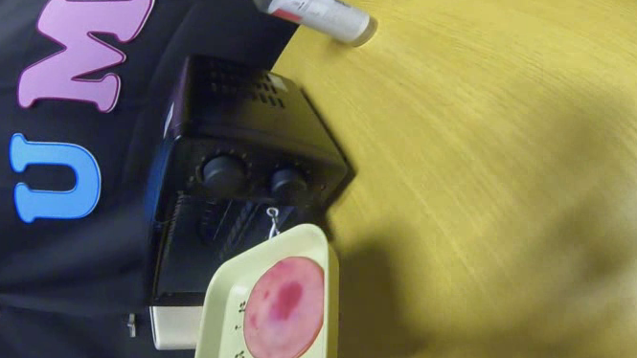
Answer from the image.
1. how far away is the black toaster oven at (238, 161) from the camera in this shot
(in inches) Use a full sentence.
Measured from the camera, the black toaster oven at (238, 161) is 10.2 in away.
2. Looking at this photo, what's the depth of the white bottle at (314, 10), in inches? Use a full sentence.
In camera coordinates, the white bottle at (314, 10) has a depth of 12.7 in.
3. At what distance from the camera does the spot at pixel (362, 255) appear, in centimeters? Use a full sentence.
The spot at pixel (362, 255) is at a depth of 31.9 cm.
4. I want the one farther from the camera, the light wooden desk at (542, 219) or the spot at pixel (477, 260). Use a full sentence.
Ranking the light wooden desk at (542, 219) and the spot at pixel (477, 260) by depth, the farther comes out as the spot at pixel (477, 260).
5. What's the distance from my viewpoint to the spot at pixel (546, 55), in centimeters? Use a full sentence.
The camera sees the spot at pixel (546, 55) at a depth of 18.2 cm.
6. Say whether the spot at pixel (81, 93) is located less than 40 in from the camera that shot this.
yes
